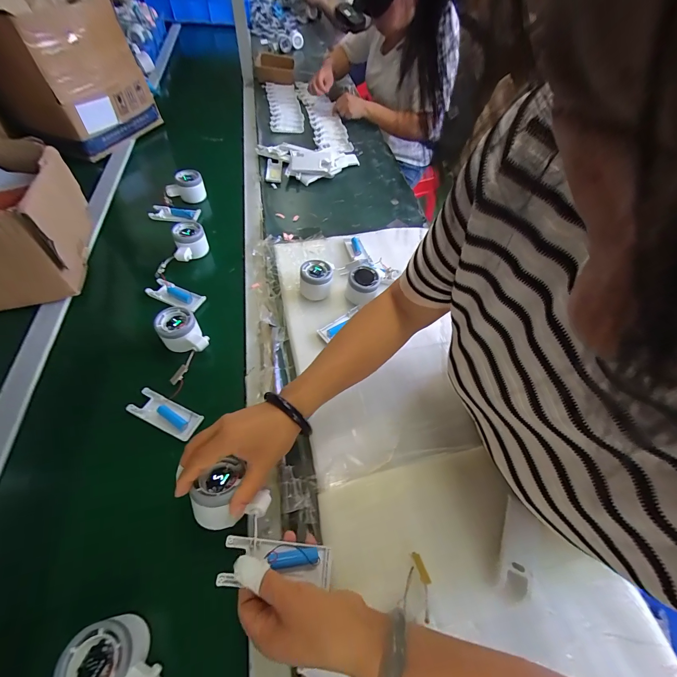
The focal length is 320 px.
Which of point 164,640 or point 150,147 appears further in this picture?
point 150,147

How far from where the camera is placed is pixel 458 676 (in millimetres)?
232

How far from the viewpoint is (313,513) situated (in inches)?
15.53

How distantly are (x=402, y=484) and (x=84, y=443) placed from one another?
461 millimetres

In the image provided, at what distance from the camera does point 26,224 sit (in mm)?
457

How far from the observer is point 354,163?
90.9 centimetres

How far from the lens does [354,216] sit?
784mm

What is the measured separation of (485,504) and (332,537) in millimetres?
208

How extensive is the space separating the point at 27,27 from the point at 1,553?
968mm

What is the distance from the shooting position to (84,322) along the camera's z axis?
53.9cm

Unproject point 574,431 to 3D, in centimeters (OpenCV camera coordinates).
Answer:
(16.8, 6.6, 22.4)

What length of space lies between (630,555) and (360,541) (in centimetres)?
27.0

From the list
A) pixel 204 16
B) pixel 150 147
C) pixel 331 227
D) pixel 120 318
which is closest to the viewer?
pixel 120 318

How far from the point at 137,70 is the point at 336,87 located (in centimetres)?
66.0

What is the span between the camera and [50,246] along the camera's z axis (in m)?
0.488

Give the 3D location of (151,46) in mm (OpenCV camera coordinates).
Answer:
(-729, -1138, 1231)

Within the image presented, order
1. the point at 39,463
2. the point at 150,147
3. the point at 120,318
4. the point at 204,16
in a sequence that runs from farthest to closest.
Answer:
the point at 204,16 > the point at 150,147 > the point at 120,318 > the point at 39,463

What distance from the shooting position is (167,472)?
0.500m

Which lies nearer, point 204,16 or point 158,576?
point 158,576

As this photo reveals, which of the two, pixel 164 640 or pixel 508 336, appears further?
pixel 164 640

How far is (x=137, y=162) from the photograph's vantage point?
0.951 metres

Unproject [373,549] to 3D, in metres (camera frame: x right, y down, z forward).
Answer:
(0.043, 0.258, 0.387)

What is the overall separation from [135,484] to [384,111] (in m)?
1.245
